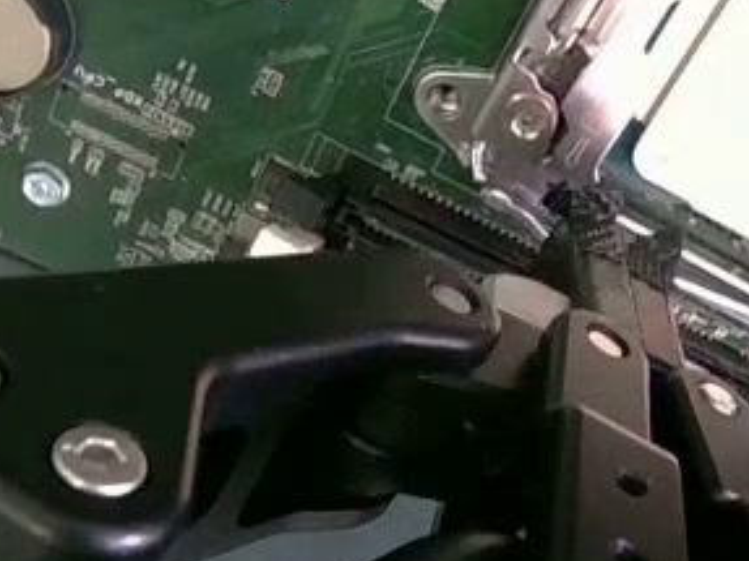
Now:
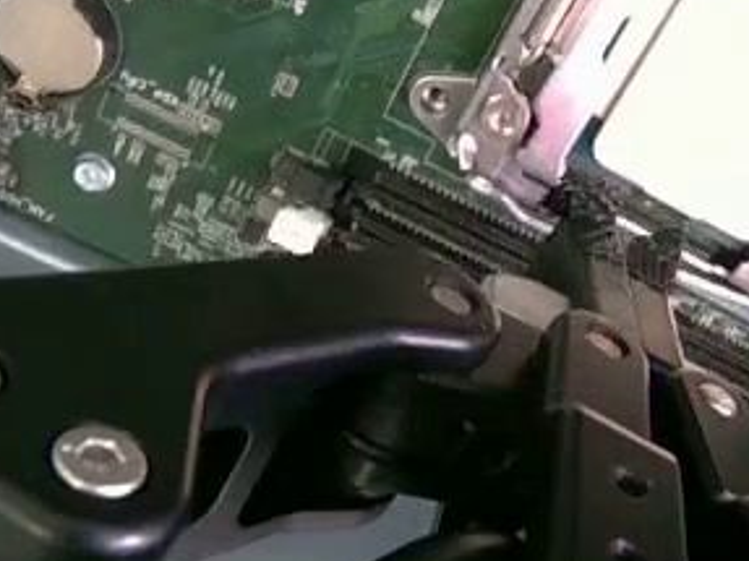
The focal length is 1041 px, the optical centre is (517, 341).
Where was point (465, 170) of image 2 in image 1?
[480, 182]
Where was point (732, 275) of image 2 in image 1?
out of view
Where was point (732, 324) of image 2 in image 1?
out of view
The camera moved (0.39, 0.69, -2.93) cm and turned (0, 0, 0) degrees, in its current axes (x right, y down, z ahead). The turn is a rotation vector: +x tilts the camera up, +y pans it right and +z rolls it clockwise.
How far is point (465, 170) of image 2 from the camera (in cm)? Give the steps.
In image 1: (480, 182)
Lens distortion: small
With the camera's turn undone = (480, 182) rotated by (0, 0, 0) degrees = (480, 182)
Parallax in x = 480 - 465 = 15 px
Pixels from centre = 480 - 517 = -37 px
Depth = (focal length * move right - pixels from centre * move ahead) / parallax = (1041 * 0.39 - (-37) * (-2.93)) / 15 = (405.99 - 108.41) / 15 = 297.58 / 15 = 19.8 cm
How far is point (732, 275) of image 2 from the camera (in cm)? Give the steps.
In image 1: out of view, so can't triangulate
Depth by eye: about 20.3 cm
